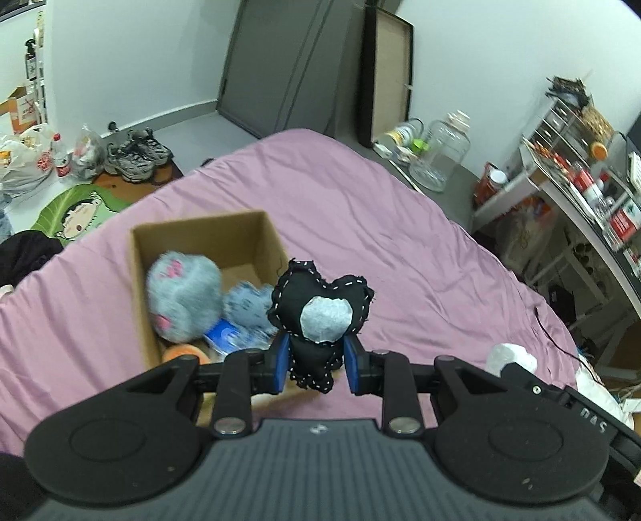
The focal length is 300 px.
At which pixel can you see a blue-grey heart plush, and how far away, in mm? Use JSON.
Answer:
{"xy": [244, 307], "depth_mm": 294}

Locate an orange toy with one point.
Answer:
(186,348)

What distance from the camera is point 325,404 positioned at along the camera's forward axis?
30.0 centimetres

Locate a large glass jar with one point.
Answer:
(442, 154)

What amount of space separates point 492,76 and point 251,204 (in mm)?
910

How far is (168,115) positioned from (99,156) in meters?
0.481

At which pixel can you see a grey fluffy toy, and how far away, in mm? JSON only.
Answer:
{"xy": [182, 299], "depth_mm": 256}

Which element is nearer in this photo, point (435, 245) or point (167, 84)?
point (435, 245)

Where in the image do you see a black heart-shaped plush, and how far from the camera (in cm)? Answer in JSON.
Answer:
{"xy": [319, 316], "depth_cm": 14.3}

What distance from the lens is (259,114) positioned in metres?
1.351

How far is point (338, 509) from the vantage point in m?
0.037

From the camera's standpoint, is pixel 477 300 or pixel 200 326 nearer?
pixel 200 326

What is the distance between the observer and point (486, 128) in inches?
32.77

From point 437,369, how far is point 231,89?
1.689 meters

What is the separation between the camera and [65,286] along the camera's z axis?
27.3cm

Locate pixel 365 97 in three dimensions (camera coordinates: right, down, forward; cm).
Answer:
(12.8, -45.1, 69.3)

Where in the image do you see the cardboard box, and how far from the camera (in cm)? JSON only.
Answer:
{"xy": [201, 237], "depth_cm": 31.0}

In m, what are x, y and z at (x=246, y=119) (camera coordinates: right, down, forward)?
(-0.379, -0.785, 1.414)

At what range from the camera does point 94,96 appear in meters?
0.807

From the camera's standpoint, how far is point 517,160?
0.792 m

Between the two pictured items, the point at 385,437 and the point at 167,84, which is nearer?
the point at 385,437

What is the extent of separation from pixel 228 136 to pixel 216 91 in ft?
1.112

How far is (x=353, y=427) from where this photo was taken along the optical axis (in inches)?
2.33
